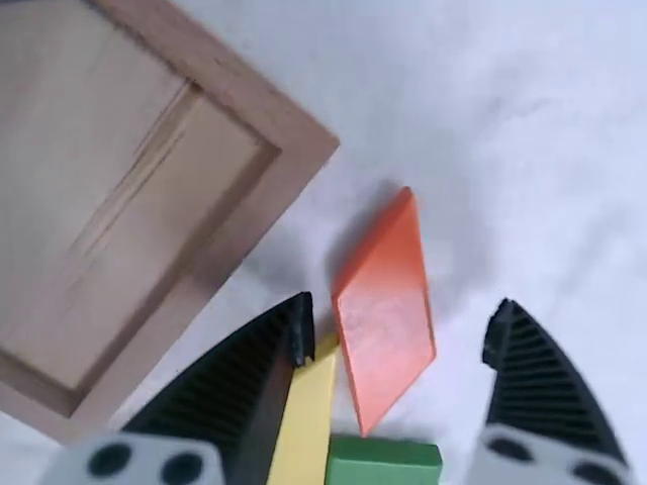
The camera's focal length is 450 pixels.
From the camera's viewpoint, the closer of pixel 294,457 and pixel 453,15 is pixel 453,15.
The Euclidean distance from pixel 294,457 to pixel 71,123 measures 11.0 cm.
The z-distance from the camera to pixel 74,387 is 13.7 cm.
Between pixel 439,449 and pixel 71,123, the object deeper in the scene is pixel 439,449.
